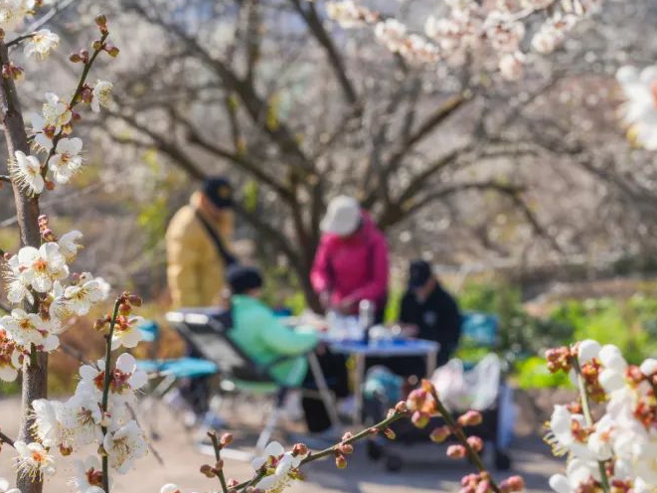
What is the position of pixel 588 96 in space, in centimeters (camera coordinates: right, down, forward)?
(292, -168, 1178)

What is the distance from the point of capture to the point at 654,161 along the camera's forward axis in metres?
13.2

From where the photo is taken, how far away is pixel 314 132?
33.7ft

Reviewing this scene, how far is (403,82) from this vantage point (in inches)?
347

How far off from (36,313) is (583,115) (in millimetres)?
13666

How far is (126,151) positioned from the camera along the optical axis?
13609 mm

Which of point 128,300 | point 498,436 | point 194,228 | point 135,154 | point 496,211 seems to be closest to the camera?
point 128,300

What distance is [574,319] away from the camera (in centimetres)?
1078

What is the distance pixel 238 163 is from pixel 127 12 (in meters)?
1.66

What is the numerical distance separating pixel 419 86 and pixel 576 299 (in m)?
5.69

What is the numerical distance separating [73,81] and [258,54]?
5.01 metres

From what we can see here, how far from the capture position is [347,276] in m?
7.23

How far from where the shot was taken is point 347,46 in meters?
10.8

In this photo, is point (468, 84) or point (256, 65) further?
point (256, 65)

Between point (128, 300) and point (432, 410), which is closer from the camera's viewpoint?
point (432, 410)

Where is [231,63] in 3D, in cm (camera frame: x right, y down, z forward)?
(-86, -161, 907)

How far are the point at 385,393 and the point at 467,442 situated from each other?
16.9ft

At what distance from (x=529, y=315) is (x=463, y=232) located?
677cm

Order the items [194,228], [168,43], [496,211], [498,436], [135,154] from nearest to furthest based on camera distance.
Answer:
[498,436] → [194,228] → [168,43] → [135,154] → [496,211]

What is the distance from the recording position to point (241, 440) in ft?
21.9

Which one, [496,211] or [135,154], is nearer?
[135,154]

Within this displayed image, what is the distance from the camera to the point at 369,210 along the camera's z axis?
9.87m

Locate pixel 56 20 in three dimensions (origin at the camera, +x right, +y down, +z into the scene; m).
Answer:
(-1.84, -1.53, 6.89)
